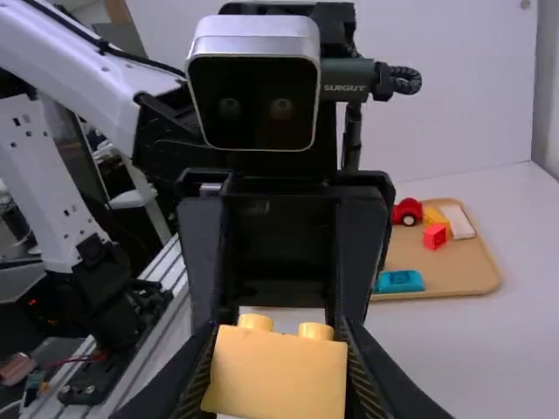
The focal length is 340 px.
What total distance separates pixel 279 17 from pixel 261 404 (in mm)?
109

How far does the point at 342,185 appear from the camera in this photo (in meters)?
0.16

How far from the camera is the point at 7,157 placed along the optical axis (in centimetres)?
33.8

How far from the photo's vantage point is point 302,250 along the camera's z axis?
159 millimetres

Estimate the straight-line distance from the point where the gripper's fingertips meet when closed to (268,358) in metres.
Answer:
0.01

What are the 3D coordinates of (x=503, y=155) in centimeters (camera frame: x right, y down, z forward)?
(48.7, -12.6, 74.1)

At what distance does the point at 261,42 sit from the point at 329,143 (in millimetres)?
60

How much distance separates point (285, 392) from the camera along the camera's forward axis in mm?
77

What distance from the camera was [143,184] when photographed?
1.23 meters

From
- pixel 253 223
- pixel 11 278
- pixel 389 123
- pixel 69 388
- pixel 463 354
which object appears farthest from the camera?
pixel 11 278

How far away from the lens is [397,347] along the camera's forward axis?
1.372ft

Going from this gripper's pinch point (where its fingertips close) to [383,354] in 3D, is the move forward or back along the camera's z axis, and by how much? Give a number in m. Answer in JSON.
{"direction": "back", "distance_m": 0.025}

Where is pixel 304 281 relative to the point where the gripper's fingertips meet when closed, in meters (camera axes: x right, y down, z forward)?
(0.011, -0.002, 0.071)

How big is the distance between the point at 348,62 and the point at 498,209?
618 mm

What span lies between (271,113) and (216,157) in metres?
0.11

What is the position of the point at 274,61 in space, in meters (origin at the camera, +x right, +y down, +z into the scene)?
(-0.002, -0.045, 0.101)

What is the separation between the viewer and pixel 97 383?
435mm

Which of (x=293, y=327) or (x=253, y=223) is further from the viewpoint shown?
(x=293, y=327)

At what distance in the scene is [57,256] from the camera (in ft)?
1.28

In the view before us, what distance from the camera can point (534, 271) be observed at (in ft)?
1.52

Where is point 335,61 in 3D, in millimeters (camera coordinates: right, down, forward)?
(19, -52, 117)

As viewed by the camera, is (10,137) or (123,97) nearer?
(123,97)

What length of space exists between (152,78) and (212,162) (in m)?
0.10

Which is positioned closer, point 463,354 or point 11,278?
point 463,354

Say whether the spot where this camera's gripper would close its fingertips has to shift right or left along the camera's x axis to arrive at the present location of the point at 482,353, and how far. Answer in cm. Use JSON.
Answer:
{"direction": "right", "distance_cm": 22.6}

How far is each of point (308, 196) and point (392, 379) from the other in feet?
0.30

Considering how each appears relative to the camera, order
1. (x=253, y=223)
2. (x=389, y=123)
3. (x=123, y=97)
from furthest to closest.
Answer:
(x=389, y=123) > (x=123, y=97) > (x=253, y=223)
